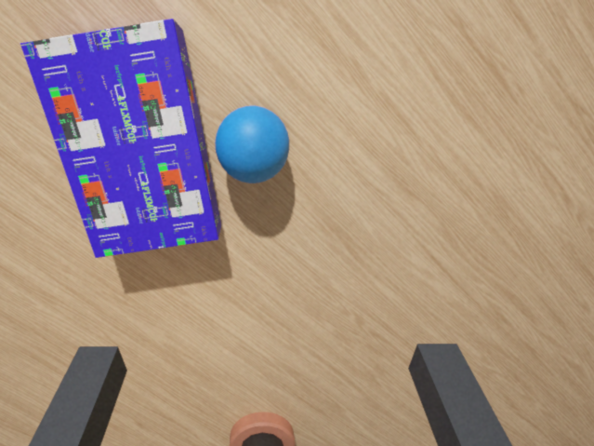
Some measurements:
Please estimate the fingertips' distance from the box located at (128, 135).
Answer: It measures 0.248 metres.
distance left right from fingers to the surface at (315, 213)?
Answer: It comes to 0.055 metres right.
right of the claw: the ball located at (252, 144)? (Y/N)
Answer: N
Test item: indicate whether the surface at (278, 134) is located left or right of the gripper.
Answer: For the surface at (278, 134), it's right.
